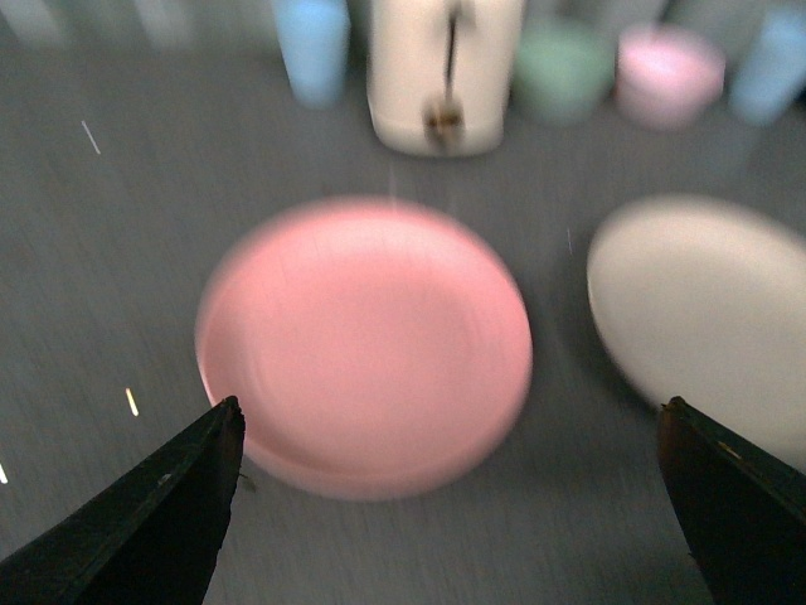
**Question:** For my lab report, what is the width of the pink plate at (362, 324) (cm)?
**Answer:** I'd estimate 23.0 centimeters.

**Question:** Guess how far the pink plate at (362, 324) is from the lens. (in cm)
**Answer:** Depth: 38.9 centimeters.

